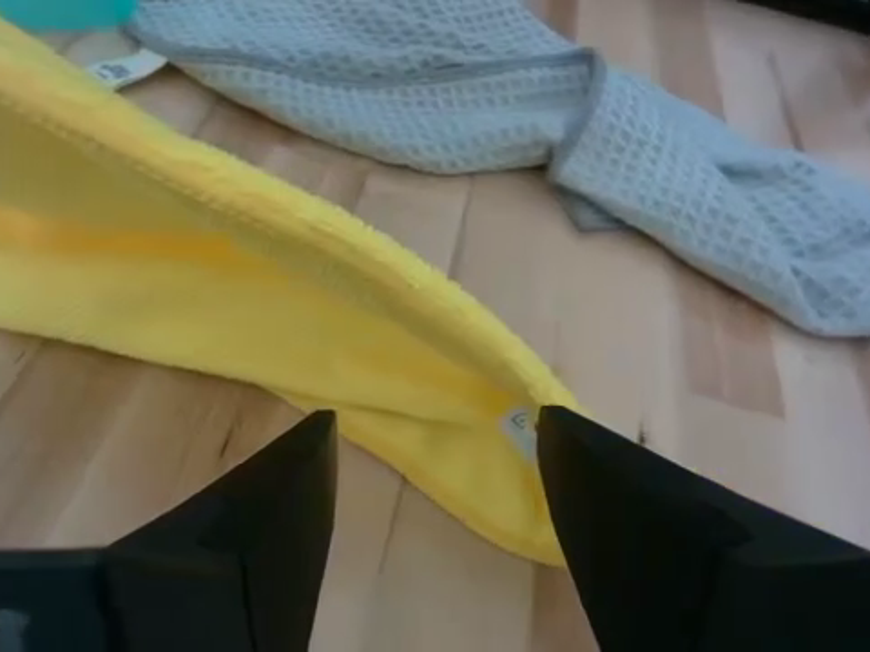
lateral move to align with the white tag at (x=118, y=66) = left by 13.6 cm
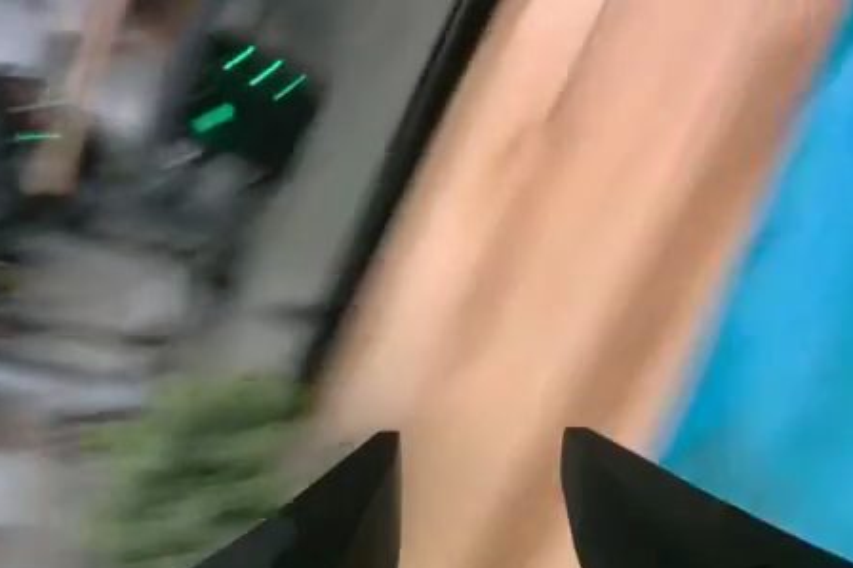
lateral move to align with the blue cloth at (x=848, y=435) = right by 12.4 cm
